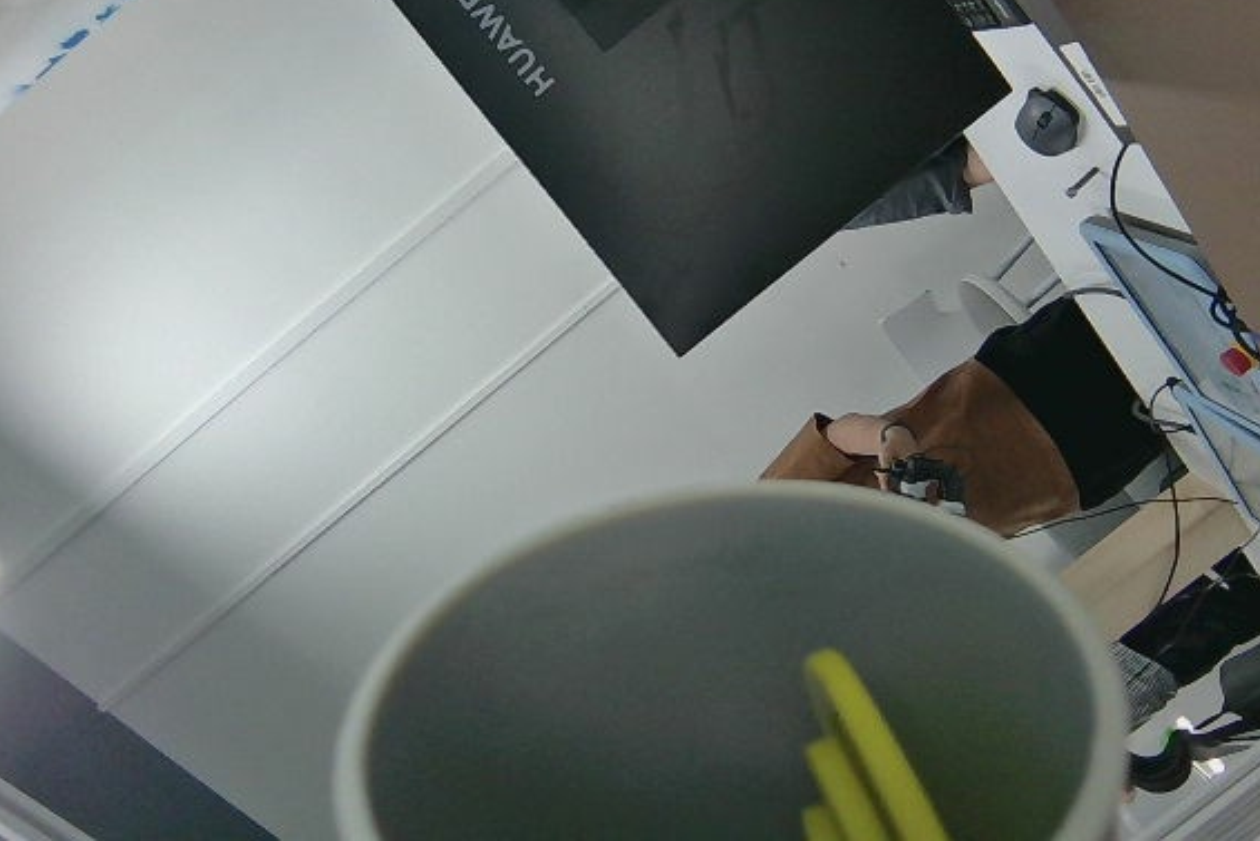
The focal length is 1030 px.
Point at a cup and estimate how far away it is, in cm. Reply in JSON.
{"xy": [605, 685], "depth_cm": 15.6}
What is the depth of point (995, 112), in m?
1.267
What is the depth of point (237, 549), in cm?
274.5
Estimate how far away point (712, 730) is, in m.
0.162
